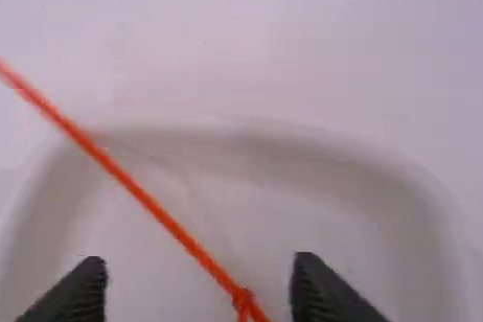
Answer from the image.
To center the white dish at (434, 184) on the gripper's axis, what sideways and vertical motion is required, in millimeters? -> right: 117 mm; down: 43 mm
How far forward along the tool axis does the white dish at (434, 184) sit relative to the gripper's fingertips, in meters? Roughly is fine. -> 0.10 m
